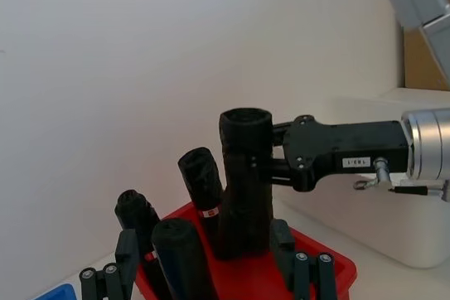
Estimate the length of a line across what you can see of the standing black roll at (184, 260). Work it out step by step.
True size ≈ 3.9 cm
Opposite edges: (162, 268), (204, 255)
Size in the image = sqrt((204 - 162)^2 + (268 - 255)^2) = 44 px
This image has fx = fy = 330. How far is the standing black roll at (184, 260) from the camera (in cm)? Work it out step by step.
Depth = focal length * true size / size in the image = 330 * 3.9 / 44 = 29.2 cm
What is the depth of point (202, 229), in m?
0.436
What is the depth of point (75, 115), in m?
0.474
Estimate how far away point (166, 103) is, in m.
0.540
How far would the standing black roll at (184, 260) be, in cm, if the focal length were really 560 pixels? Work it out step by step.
Depth = focal length * true size / size in the image = 560 * 3.9 / 44 = 49.6 cm
